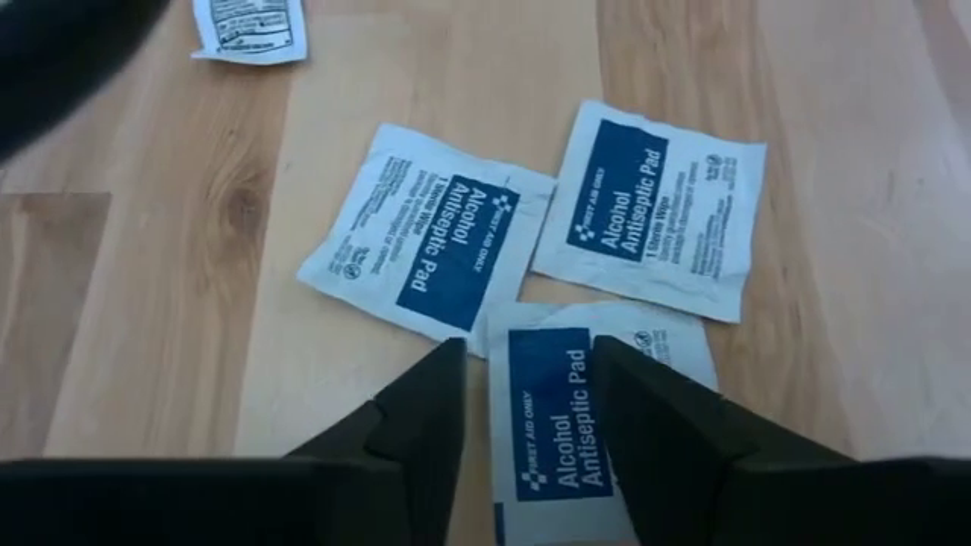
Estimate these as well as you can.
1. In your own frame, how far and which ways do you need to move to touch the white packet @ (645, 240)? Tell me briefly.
0.022 metres right, 0.028 metres up and 0.001 metres forward to get there.
